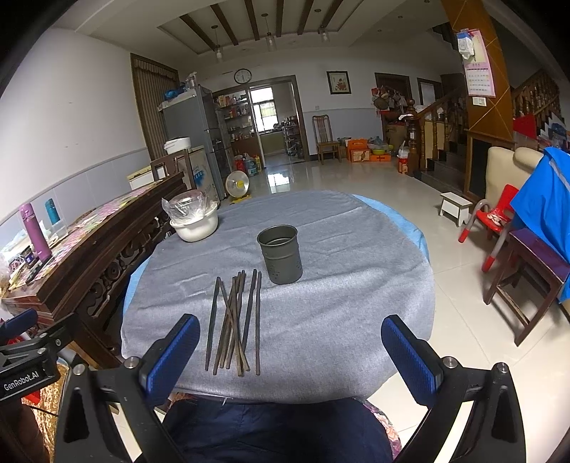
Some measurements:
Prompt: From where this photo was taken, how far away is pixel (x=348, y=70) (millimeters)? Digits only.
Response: 3355

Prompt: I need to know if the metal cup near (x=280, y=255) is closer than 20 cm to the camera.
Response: No

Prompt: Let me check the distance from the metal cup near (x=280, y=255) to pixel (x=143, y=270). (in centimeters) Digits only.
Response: 49.1

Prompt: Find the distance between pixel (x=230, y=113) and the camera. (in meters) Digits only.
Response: 3.880

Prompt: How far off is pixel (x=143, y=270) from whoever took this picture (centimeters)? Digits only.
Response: 59.4

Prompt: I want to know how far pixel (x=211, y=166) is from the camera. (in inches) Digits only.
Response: 106.6

